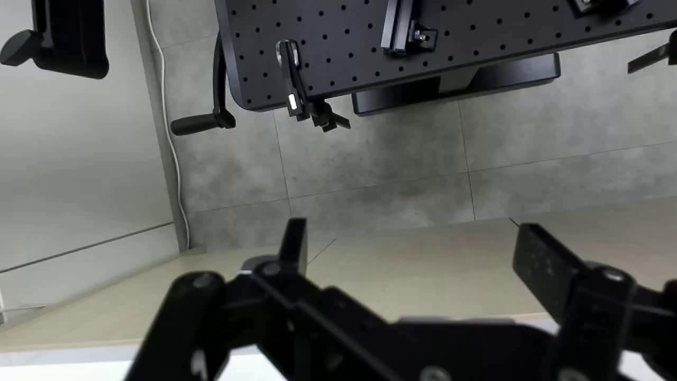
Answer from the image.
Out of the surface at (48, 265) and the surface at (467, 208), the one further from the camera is the surface at (467, 208).
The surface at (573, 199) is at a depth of 125 cm.
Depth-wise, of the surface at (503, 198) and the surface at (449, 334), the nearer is the surface at (449, 334).
